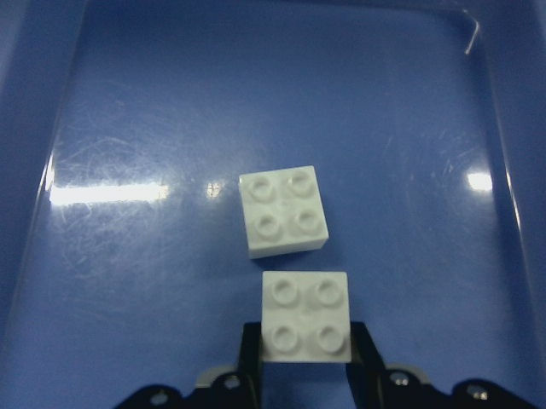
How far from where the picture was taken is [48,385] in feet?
0.493

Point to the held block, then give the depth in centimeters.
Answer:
(306, 317), 14.3 centimeters

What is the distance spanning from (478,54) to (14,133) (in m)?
0.232

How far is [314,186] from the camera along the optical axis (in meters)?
0.161

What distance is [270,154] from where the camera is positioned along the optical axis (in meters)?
0.188

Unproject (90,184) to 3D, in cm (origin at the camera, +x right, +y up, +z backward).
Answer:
(-8.3, 0.9, -17.8)

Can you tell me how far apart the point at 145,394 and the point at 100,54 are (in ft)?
0.554

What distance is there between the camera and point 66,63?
199 mm

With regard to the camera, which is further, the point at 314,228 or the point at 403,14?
the point at 403,14

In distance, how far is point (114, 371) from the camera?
0.153 metres

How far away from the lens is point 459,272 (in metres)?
0.175

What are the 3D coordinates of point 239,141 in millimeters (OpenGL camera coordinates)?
(-17, 30, -190)

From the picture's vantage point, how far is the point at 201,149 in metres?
0.187

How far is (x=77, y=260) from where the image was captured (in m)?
0.167

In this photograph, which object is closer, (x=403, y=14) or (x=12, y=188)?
(x=12, y=188)

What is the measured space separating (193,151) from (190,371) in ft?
0.315

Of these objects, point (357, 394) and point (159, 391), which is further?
point (357, 394)

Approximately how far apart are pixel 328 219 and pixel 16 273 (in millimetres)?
133
